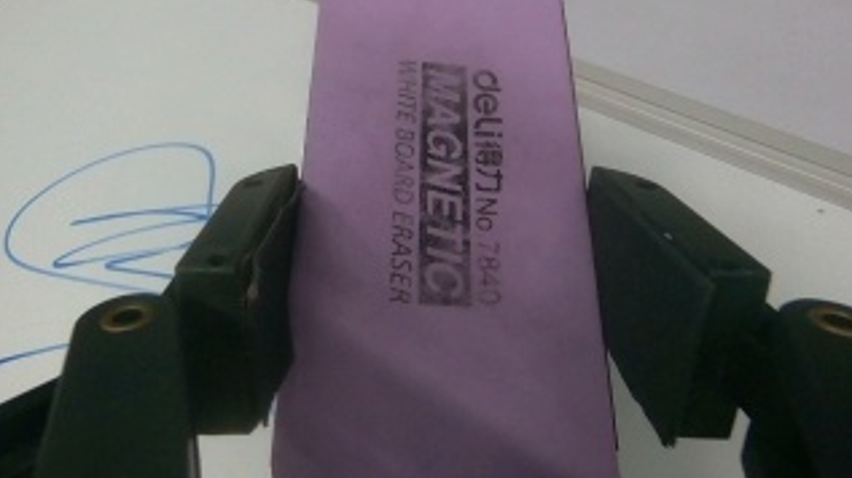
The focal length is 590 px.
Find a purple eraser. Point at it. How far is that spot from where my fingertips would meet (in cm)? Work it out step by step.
Where the fingertips would meet: at (429, 216), depth ≈ 11.2 cm
Purple eraser: at (444, 409), depth ≈ 8.2 cm
Ahead = object depth - fingertip depth = 8.2 - 11.2 = -3.0 cm
Right of the fingertips ≈ 0.0 cm
Down from the fingertips ≈ 2.6 cm
Straight-line distance = √(ahead² + right² + down²) = √((-3.0)² + 0.0² + 2.6²) = 4.0 cm
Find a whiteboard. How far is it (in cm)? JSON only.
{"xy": [57, 124], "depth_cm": 23.8}
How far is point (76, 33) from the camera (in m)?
0.267
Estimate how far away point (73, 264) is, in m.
0.201
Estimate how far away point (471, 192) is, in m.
0.095
